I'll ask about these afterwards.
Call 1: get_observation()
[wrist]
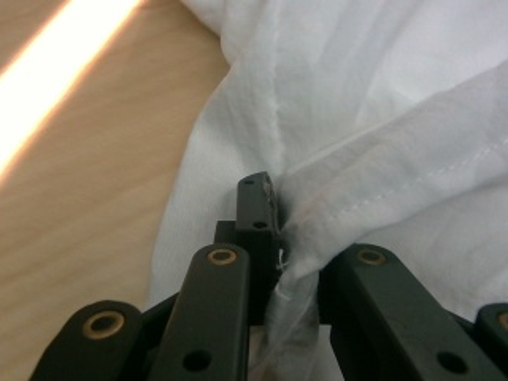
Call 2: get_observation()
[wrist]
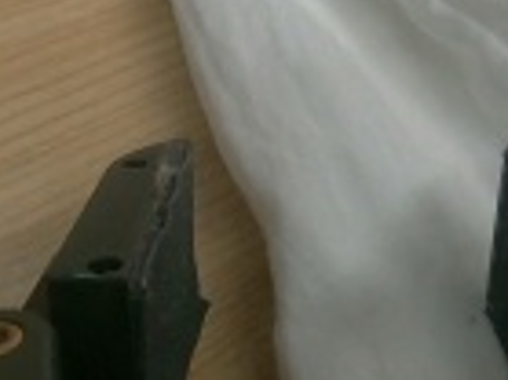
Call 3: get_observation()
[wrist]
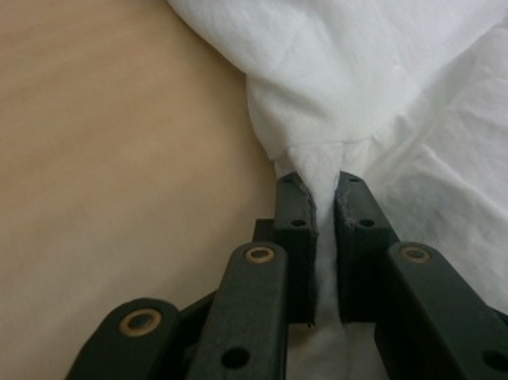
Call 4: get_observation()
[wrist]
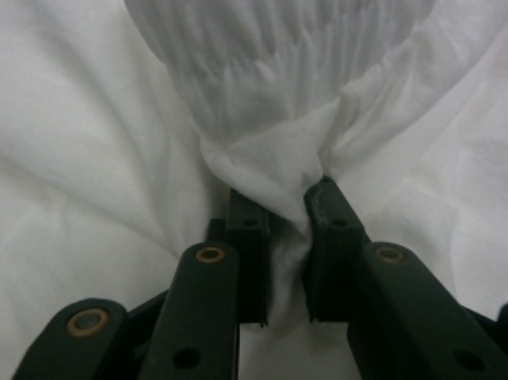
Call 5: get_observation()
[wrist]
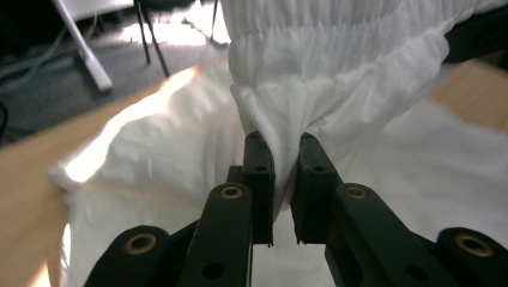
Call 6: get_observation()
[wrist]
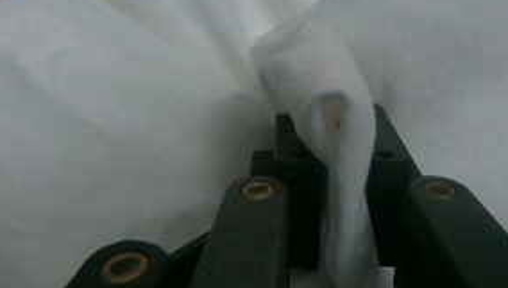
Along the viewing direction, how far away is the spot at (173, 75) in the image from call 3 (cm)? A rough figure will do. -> 15 centimetres.
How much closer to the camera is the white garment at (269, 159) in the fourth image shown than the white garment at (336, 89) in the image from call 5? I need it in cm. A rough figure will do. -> 2 centimetres.
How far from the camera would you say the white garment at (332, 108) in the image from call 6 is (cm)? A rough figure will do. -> 8 centimetres.
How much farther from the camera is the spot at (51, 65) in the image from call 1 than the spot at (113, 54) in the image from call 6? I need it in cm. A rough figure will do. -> 4 centimetres.
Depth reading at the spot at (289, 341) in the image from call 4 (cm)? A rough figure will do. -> 9 centimetres.
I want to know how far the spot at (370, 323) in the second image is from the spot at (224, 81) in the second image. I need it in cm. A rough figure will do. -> 4 centimetres.
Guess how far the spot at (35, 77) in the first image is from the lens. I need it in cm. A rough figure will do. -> 17 centimetres.
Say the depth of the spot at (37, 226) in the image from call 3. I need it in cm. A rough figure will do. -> 12 centimetres.
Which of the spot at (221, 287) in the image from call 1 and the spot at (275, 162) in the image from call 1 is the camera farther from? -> The spot at (275, 162) in the image from call 1.
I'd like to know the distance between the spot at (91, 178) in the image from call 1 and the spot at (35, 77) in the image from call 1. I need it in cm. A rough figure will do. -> 7 centimetres.
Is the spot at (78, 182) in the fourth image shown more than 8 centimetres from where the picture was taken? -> Yes.
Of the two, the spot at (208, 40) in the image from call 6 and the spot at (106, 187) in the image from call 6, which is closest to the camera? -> The spot at (106, 187) in the image from call 6.
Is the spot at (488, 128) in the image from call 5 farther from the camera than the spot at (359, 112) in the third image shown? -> Yes.
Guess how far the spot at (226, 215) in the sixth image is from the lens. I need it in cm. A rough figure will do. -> 7 centimetres.
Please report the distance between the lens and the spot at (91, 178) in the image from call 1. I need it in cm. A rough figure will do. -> 13 centimetres.
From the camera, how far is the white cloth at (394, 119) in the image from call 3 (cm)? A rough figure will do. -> 13 centimetres.
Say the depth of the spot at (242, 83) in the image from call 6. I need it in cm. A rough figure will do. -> 13 centimetres.
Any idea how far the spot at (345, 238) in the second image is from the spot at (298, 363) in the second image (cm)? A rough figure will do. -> 2 centimetres.
